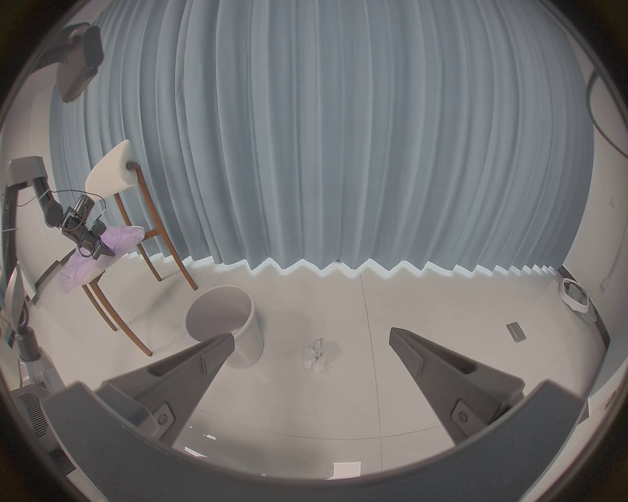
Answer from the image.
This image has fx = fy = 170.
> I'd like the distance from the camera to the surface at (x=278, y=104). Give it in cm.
About 50.6 cm.
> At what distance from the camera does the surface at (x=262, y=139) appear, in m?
About 0.611 m.
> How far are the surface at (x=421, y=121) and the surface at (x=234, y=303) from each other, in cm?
About 95.6 cm.
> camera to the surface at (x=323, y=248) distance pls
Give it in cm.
About 84.0 cm.
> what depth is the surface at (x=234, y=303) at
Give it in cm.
About 57.6 cm.
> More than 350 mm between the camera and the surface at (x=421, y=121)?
Yes.
